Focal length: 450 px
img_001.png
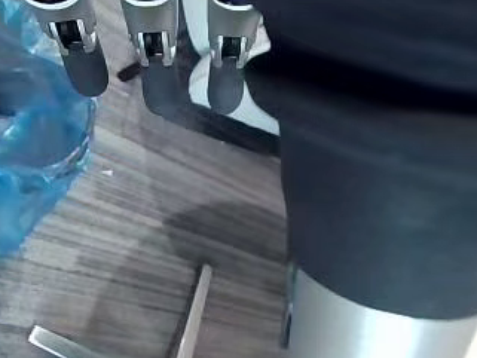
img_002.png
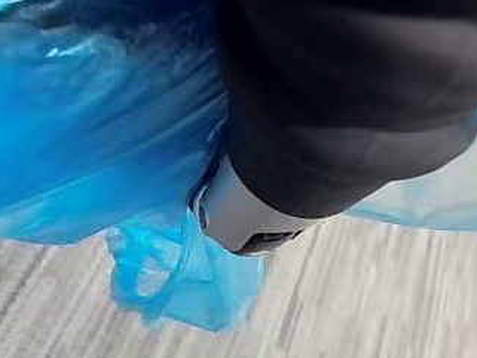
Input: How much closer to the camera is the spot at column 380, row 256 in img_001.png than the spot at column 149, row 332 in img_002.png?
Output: 26.1 in.
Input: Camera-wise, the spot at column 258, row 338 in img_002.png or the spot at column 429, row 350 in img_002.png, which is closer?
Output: The spot at column 258, row 338 in img_002.png.
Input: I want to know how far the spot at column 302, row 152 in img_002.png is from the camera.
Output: 3.5 in.
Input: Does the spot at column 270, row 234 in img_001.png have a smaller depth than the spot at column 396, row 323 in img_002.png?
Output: Yes.
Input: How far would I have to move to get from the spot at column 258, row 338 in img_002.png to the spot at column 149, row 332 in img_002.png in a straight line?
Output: 9.7 in.
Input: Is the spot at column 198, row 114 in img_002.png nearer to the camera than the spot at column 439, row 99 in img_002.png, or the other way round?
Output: The spot at column 439, row 99 in img_002.png.
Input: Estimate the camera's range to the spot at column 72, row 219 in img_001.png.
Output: 26.1 in.
